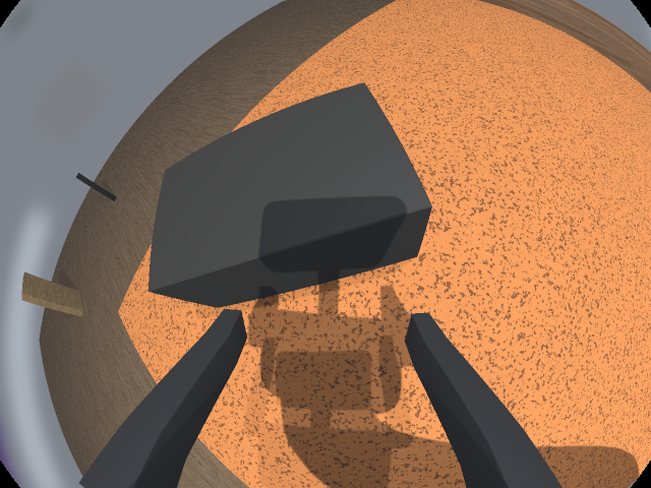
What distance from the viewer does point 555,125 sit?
0.171m

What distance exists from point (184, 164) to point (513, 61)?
0.464 m

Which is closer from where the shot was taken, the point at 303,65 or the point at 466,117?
the point at 466,117

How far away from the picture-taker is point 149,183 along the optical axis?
6.057 feet

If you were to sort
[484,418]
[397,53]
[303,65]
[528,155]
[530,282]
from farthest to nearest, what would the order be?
[303,65] → [397,53] → [528,155] → [530,282] → [484,418]

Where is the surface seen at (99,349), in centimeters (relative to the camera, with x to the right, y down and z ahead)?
(-207.5, 96.5, 138.6)

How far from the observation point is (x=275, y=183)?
5.09 inches

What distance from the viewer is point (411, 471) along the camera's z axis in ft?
0.382

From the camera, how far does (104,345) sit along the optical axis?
4.519ft

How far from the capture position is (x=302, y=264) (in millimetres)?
138

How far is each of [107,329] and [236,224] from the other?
2379 mm

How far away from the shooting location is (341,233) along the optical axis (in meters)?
0.109

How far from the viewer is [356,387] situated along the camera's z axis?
0.502 ft

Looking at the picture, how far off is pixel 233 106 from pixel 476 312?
7.675 ft

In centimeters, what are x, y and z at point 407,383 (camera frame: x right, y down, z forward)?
(5.8, 9.8, 14.5)

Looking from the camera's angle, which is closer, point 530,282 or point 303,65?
point 530,282

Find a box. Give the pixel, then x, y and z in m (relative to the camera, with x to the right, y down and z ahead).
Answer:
(288, 204), at (-0.019, -0.020, 0.122)

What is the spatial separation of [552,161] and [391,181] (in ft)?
0.712
